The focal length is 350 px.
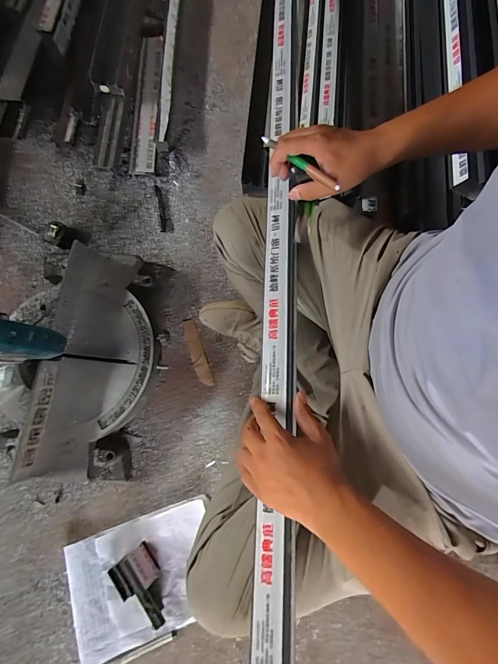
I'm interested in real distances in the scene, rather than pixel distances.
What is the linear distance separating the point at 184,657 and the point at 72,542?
0.30 meters

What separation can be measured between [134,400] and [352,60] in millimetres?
939

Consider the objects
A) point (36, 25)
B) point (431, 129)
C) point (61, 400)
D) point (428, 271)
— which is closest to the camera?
point (428, 271)

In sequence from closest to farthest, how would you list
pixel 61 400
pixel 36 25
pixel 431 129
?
1. pixel 431 129
2. pixel 61 400
3. pixel 36 25

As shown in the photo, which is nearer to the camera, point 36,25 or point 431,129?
point 431,129

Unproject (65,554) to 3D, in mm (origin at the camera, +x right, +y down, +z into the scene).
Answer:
(-358, 434, 742)

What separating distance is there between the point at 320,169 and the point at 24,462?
0.71m

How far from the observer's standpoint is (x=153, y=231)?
2.860 ft

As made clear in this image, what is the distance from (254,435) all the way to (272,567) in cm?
15.3

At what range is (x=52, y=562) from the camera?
753 mm

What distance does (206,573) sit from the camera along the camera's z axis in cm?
50.3

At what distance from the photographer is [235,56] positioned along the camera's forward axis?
96.4 centimetres

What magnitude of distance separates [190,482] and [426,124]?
75.8cm

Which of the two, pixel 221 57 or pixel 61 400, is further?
pixel 221 57

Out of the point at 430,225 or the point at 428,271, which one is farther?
the point at 430,225

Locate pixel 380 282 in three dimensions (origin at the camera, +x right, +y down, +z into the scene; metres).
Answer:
(0.185, -0.071, 0.469)

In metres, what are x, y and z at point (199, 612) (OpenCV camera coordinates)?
(-0.063, 0.366, 0.490)

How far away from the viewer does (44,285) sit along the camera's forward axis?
86.7 cm

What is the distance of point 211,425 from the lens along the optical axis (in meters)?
0.78

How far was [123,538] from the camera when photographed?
751 mm

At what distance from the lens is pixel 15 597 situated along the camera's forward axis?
2.443ft

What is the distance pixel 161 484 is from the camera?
2.510 feet

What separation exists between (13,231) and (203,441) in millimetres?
706
